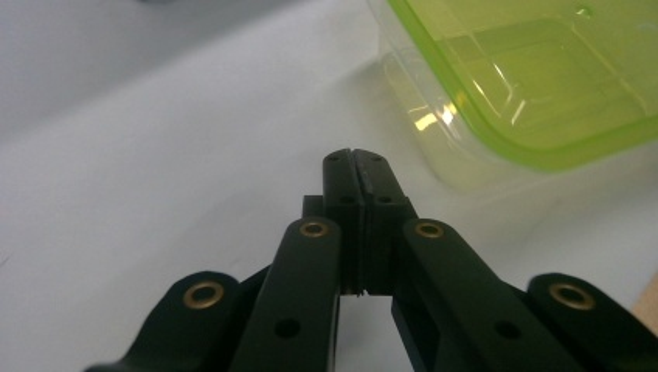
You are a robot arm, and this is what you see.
Say how much deeper the container at (536, 70) sits than the surface at (62, 253).
a) 35 mm
b) 64 mm
-> b
So how far is the surface at (93, 349) from the container at (536, 70)?
a) 955 mm
b) 232 mm
c) 1939 mm
d) 471 mm
-> b
Out of the surface at (98, 42) and the surface at (93, 349), which is closer in?
a) the surface at (98, 42)
b) the surface at (93, 349)
-> b
Which one is farther, camera-wise: the surface at (93, 237) or the surface at (581, 287)?
a) the surface at (93, 237)
b) the surface at (581, 287)
-> a
Which lies at a shorter distance from the camera: the surface at (523, 107) or the surface at (371, 250)?
a) the surface at (371, 250)
b) the surface at (523, 107)
-> a
How far apart, point to point, are the surface at (581, 287) and the surface at (98, 42)?
a) 96 mm
b) 203 mm
-> b
